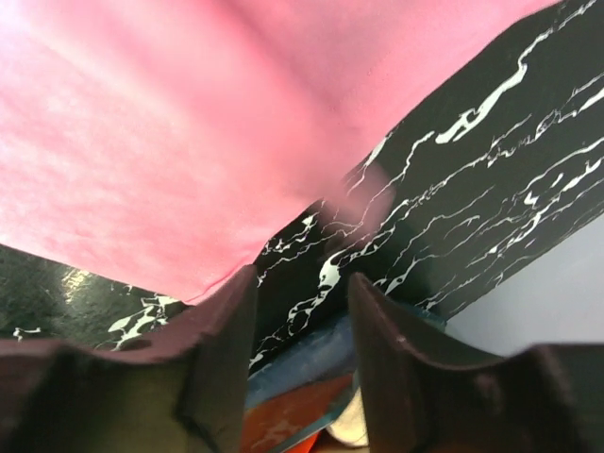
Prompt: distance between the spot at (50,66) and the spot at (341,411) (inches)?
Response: 7.8 inches

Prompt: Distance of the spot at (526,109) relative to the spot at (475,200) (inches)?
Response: 2.5 inches

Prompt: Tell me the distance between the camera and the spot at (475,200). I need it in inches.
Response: 9.3 inches

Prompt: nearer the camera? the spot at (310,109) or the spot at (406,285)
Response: The spot at (310,109)

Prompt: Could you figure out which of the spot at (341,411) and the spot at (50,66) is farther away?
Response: The spot at (341,411)

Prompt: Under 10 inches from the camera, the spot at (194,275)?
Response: Yes

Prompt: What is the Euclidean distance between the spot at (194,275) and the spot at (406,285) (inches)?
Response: 6.4 inches

